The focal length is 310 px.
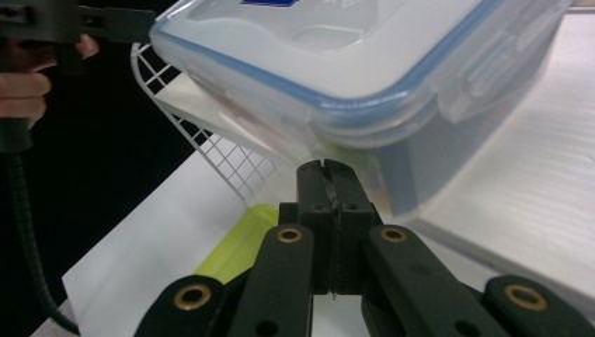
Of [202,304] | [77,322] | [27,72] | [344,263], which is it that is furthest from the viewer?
[77,322]

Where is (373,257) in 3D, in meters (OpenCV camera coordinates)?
(0.017, 0.019, 0.066)

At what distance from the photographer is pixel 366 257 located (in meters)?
0.075

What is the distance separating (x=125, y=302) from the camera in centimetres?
41.3

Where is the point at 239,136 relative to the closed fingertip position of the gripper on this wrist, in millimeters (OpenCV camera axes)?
(-50, -29, 104)

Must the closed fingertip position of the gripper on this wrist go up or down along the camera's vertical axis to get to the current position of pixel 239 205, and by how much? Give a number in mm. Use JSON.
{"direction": "down", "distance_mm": 49}

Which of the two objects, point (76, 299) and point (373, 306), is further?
point (76, 299)

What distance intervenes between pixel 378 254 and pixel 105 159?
3.106 ft

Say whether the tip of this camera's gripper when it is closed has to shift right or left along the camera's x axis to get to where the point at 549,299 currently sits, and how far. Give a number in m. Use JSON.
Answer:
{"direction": "right", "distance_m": 0.035}

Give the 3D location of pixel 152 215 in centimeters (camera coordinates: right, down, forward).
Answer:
(-24.1, 7.9, 50.6)

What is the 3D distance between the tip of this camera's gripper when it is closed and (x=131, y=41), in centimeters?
20.7

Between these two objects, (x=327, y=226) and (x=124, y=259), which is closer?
(x=327, y=226)

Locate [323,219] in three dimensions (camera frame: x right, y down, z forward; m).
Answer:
(0.007, 0.013, 0.079)

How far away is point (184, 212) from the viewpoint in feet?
1.585

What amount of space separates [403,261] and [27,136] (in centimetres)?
28.2

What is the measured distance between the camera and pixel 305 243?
6.7 centimetres

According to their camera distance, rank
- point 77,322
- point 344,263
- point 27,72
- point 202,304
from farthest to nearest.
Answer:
point 77,322
point 27,72
point 344,263
point 202,304

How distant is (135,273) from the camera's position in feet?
1.445

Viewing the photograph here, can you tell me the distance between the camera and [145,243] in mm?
470

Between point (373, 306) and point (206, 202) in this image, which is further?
point (206, 202)

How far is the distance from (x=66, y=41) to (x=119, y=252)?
16.22 inches

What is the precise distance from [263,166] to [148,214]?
0.725 feet

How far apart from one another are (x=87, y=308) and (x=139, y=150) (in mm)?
542

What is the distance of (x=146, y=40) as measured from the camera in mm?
230

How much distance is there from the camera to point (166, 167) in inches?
37.65

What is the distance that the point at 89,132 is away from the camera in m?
0.780

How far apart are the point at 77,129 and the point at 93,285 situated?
479mm
